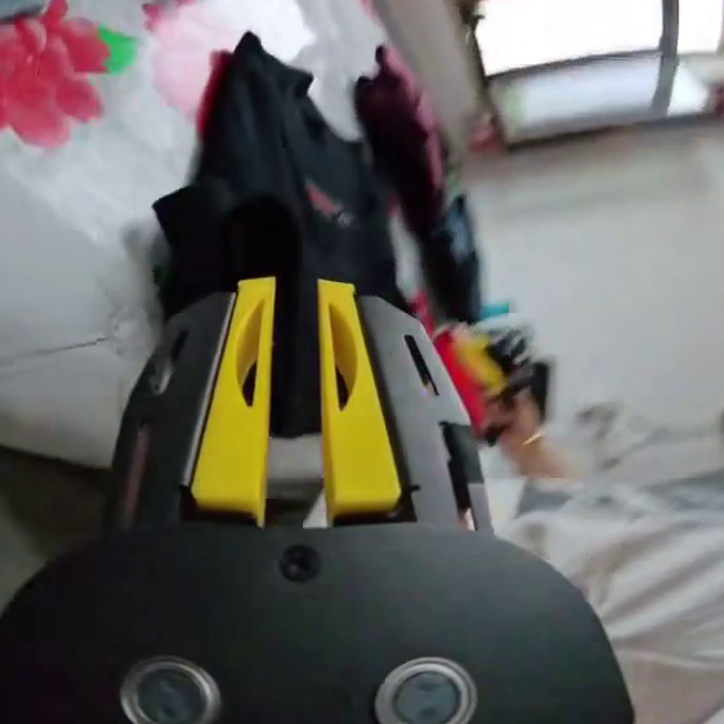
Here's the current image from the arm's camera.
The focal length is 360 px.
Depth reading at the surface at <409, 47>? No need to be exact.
about 1.4 m
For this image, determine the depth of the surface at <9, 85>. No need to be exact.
about 0.1 m
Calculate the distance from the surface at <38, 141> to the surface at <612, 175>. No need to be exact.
about 2.4 m
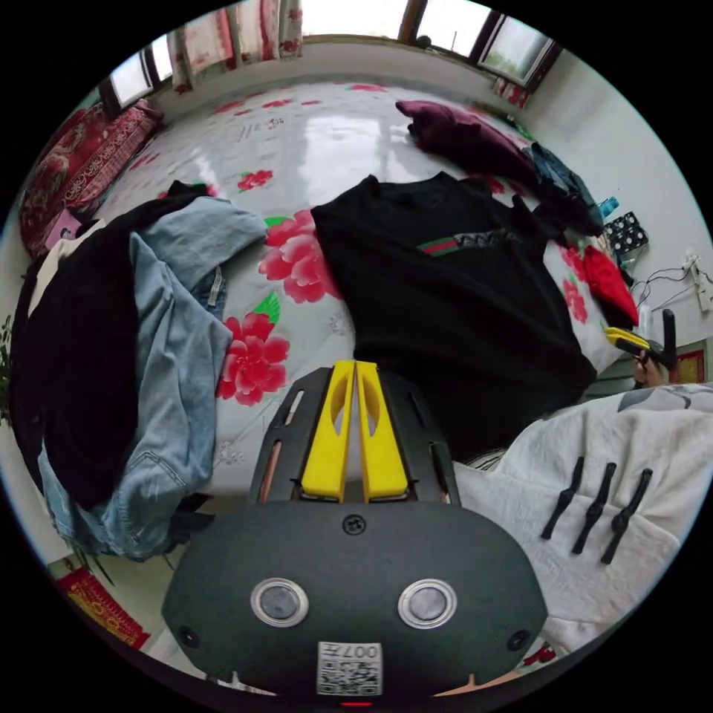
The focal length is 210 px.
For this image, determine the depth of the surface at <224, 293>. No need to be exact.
about 0.3 m
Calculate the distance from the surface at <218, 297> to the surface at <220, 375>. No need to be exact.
about 0.1 m
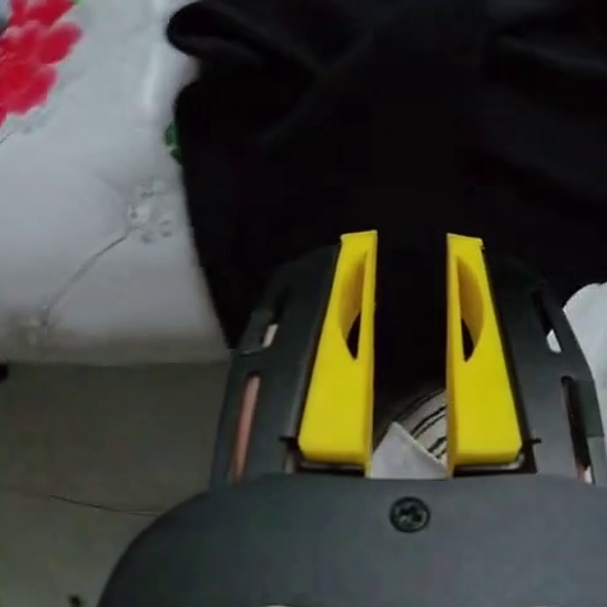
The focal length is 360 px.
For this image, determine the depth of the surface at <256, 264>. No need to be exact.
about 0.2 m
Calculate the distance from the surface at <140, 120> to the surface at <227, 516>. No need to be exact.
about 0.2 m
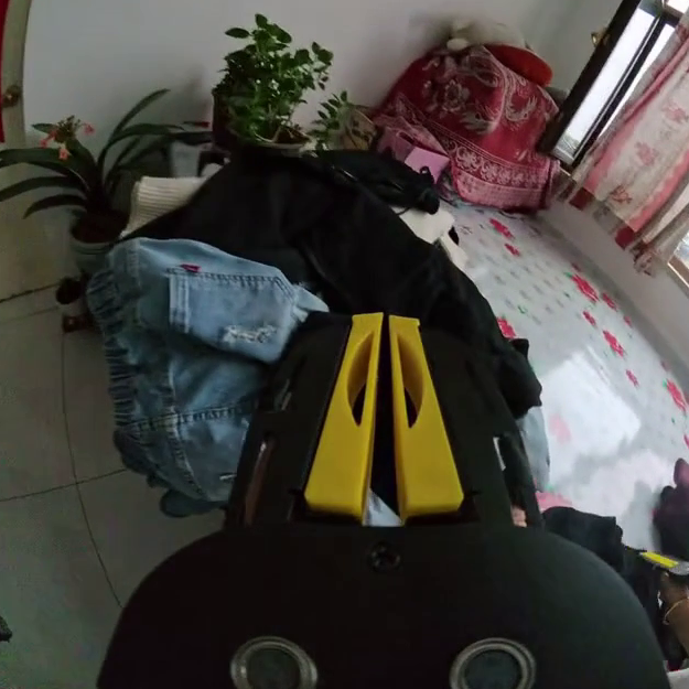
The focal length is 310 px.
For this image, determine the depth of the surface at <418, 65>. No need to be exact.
about 1.1 m
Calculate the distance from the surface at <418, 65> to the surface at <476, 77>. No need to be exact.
about 0.3 m
